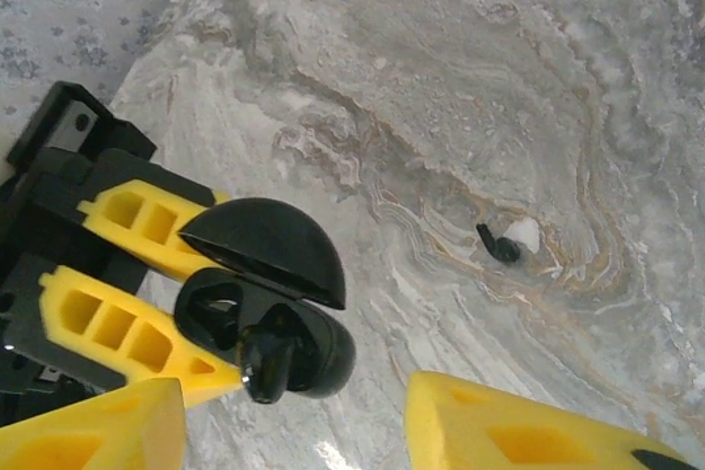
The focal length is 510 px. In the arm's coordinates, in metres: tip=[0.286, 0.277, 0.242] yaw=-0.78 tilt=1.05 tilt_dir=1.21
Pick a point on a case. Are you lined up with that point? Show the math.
Case: at (320, 349)
Where the gripper would land, going straight down: (555, 437)
Gap right in the image: about -0.006 m
Gap up in the image: about 0.013 m
Image right, in the arm's axes = (cos(yaw), sin(yaw)) = (cos(-0.78), sin(-0.78)) = (0.711, -0.703)
Image up, in the arm's axes = (-sin(yaw), cos(yaw)) = (0.703, 0.711)
Move = gap right * image right + gap up * image up = -0.006 * (0.711, -0.703) + 0.013 * (0.703, 0.711) = (0.005, 0.013) m
New position = tip + move = (0.286, 0.277) + (0.005, 0.013) = (0.291, 0.290) m
Distance to move = sqrt(0.005^2 + 0.013^2) = 0.014 m
Lined up (within 0.02 m)? 0.014 < 0.02, so yes
